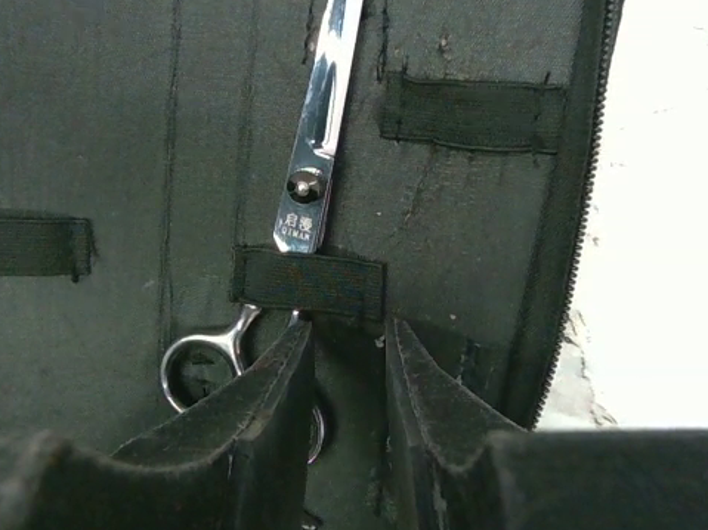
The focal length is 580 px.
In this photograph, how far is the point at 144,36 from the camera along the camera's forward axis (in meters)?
0.151

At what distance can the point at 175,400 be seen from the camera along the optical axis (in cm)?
16.7

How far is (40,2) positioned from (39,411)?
4.67 inches

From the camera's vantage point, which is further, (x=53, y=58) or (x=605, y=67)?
(x=53, y=58)

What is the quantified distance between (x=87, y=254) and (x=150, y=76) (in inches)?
2.08

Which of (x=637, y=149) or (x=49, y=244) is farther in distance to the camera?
(x=49, y=244)

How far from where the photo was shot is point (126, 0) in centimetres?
15.0

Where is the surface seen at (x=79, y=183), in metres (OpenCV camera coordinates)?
(-0.076, -0.022, 0.161)

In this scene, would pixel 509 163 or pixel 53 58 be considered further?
pixel 53 58

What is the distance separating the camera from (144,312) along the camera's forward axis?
0.167 meters

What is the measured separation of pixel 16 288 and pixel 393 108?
0.122m

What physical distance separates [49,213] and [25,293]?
0.085ft

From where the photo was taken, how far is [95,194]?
6.35 inches

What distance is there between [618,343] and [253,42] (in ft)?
0.387

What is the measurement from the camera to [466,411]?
86mm

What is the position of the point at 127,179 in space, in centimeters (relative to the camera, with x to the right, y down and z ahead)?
(-6.1, -2.3, 15.9)

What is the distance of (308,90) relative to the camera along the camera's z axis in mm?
143

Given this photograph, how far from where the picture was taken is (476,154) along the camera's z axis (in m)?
0.137

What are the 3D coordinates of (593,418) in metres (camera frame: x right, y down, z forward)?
(0.061, 0.039, 0.146)

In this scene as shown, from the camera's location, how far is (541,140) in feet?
0.432

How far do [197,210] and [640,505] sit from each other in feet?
0.465
